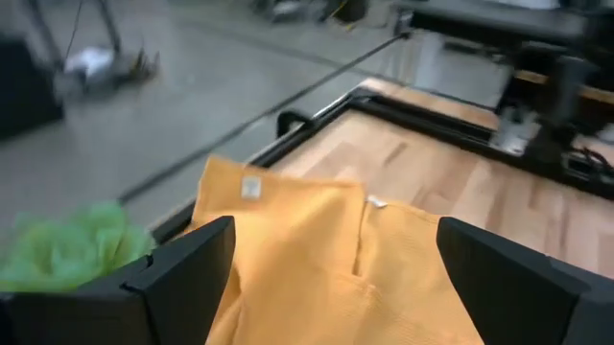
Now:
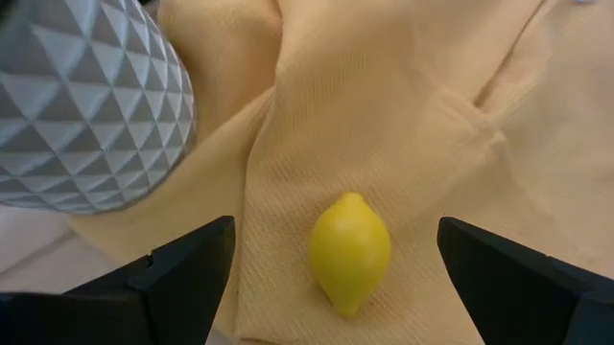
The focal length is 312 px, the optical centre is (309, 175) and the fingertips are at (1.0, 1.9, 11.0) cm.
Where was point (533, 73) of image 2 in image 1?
[374, 248]
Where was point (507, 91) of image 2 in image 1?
[366, 261]
